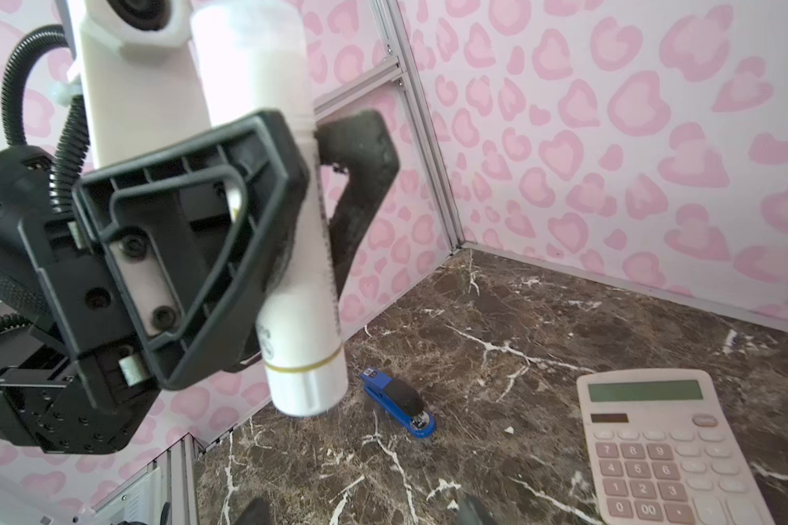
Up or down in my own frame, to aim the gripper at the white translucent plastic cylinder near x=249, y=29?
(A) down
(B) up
(B)
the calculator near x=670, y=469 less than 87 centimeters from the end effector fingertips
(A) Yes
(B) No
(A)
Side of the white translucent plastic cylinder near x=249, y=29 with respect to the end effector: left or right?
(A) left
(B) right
(A)
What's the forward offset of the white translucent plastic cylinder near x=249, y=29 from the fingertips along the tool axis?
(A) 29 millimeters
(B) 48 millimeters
(A)
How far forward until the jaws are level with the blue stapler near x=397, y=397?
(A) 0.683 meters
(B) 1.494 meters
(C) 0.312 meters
(C)
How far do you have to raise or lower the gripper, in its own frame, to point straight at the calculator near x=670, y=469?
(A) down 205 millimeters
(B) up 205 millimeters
(A)
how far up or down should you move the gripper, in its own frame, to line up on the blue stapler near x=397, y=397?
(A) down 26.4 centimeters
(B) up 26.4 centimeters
(A)
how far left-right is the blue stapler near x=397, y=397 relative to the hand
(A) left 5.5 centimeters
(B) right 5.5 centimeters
(B)
